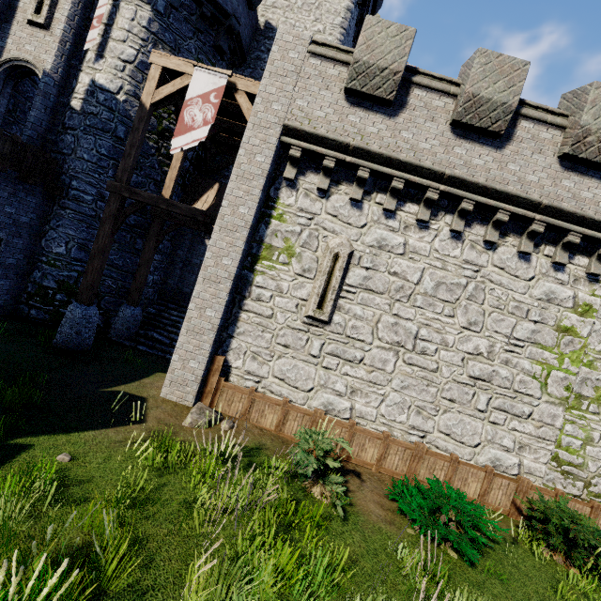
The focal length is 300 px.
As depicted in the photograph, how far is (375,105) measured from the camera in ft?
27.0

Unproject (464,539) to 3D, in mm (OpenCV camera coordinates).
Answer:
(3302, 4815, 6055)

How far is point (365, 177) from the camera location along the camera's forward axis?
27.5ft

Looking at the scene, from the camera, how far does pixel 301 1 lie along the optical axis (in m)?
14.9

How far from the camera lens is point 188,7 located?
12000 millimetres

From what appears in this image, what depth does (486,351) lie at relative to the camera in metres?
8.60

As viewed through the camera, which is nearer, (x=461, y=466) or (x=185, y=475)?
(x=185, y=475)

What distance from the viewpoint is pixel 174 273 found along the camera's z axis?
48.4 feet

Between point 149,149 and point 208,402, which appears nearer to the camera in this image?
point 208,402

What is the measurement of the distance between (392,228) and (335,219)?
5.51ft

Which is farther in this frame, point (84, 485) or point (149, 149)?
point (149, 149)

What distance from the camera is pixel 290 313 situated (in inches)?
345

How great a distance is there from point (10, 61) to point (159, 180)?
630cm

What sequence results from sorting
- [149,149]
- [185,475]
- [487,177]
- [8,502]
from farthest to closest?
[149,149]
[487,177]
[185,475]
[8,502]

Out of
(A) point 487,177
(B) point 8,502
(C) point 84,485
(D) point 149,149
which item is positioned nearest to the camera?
(B) point 8,502

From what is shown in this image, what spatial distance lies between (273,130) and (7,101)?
11573mm

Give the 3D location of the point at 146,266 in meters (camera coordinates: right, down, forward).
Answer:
(-6.26, -1.39, 12.17)

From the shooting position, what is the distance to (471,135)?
8.16 m

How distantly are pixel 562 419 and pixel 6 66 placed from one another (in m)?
22.1

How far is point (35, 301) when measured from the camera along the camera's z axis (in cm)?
1112

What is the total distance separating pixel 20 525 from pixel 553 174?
12.8 meters

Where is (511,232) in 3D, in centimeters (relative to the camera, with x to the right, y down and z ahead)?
(603, -195, 859)

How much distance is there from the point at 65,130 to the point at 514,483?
1875 cm
